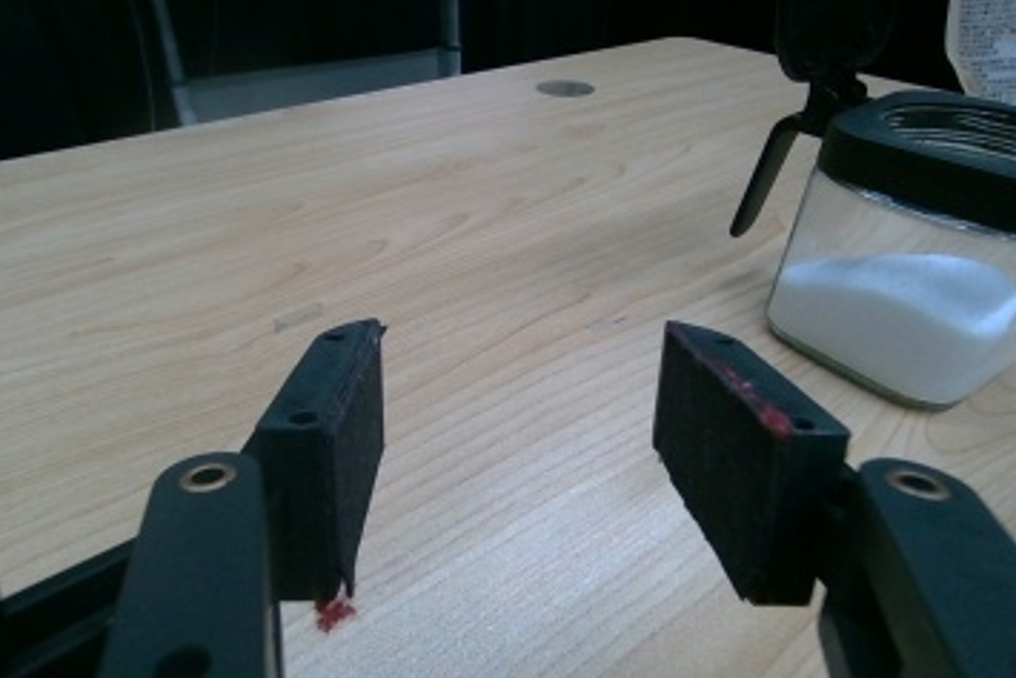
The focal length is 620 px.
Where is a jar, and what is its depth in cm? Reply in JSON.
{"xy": [922, 264], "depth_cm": 19.0}
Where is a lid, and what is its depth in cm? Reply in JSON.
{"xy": [960, 155], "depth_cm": 17.5}
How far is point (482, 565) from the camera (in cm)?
16.4
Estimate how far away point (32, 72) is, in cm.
124.4
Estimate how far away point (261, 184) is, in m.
0.36
